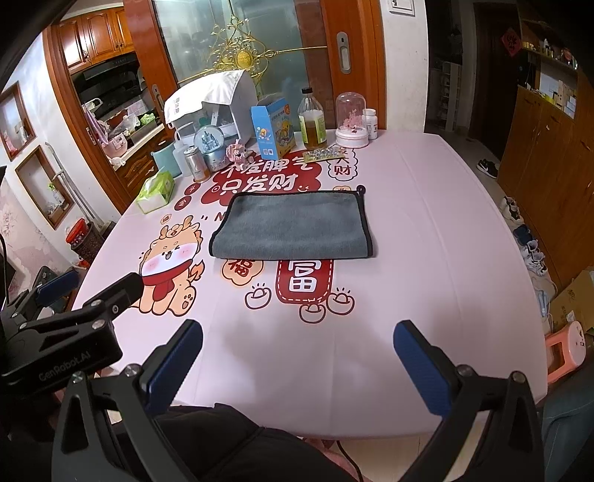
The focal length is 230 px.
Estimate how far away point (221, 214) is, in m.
0.518
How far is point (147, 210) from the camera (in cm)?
58.9
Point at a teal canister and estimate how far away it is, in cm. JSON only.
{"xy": [163, 158], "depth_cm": 63.9}
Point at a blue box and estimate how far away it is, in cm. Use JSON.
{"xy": [271, 116], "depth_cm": 52.9}
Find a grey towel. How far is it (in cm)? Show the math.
Location: (318, 225)
Edge pixels: (217, 230), (366, 221)
Size in pixels = √((366 - 217)² + (230 - 221)²) = 149 px
Physical size ≈ 29.7 cm
Depth = focal length · physical size / size in pixels = 230 · 29.7 / 149 = 45.8 cm
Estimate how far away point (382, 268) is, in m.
0.360
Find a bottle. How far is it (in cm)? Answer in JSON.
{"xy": [310, 111], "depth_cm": 55.2}
